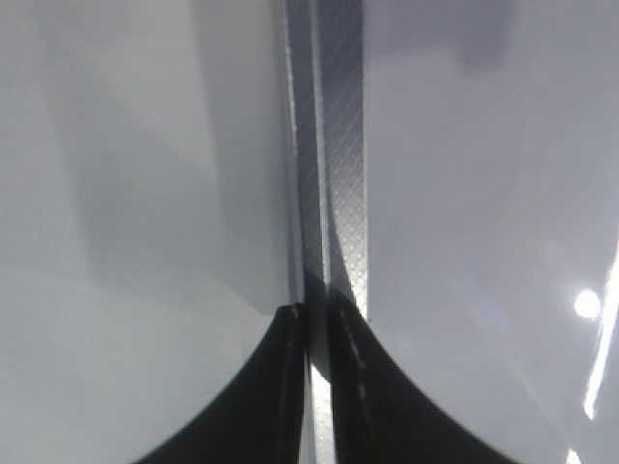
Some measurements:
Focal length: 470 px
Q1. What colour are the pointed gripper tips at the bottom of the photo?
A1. The gripper tips are black.

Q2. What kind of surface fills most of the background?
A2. A smooth, pale grey surface

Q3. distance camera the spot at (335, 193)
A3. 10.7 cm

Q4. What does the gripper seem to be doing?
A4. Gripping or lining up with a thin strip

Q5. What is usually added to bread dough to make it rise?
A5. Yeast

